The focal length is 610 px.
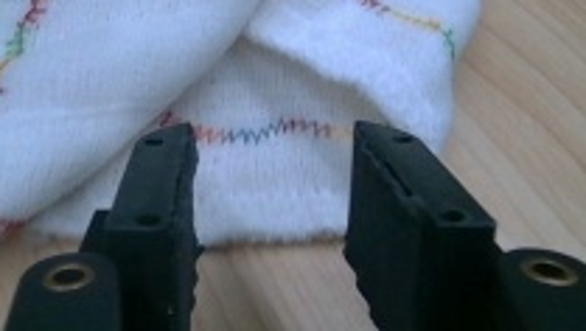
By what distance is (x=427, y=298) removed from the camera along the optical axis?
0.252 feet

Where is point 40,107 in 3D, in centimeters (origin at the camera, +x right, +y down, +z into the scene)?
(-5.5, -1.3, 12.8)

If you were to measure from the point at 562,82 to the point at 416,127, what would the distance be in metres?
0.06

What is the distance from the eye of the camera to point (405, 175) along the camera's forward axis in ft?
0.28

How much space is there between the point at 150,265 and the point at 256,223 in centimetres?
6.7

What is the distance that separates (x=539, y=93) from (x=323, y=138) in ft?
0.22

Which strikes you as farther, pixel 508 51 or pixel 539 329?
pixel 508 51

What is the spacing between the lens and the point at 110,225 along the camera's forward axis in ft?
0.23

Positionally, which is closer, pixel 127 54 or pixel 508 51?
pixel 127 54

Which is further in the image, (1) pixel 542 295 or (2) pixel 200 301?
(2) pixel 200 301

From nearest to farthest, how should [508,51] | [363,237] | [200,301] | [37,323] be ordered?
1. [37,323]
2. [363,237]
3. [200,301]
4. [508,51]

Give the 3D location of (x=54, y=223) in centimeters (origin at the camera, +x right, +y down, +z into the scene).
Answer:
(-5.0, 1.2, 12.4)

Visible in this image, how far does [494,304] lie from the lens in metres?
0.07

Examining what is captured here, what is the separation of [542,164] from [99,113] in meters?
0.11

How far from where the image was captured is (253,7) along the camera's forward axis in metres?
0.15

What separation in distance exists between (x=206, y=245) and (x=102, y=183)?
2.6 centimetres

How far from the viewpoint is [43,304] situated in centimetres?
6.3

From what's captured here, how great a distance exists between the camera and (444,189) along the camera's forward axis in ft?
0.27

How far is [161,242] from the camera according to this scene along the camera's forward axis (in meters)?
0.07

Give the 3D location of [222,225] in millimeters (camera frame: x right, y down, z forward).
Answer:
(-16, 13, 137)

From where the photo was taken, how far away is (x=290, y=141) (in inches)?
5.86

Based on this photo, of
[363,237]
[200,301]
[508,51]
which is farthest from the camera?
[508,51]

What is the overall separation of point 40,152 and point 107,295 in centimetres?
7.1
